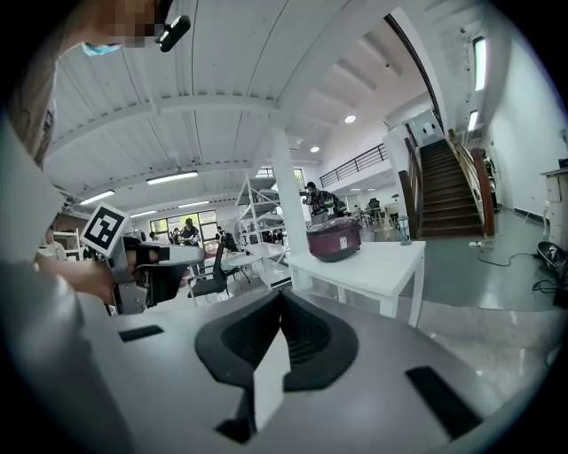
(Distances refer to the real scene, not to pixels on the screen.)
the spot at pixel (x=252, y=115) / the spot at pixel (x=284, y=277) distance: 2.81 meters
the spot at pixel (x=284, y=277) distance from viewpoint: 2.18 meters
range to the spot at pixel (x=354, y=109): 5.49 meters
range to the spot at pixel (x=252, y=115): 1.89 meters
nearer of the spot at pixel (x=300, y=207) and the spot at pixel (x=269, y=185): The spot at pixel (x=300, y=207)
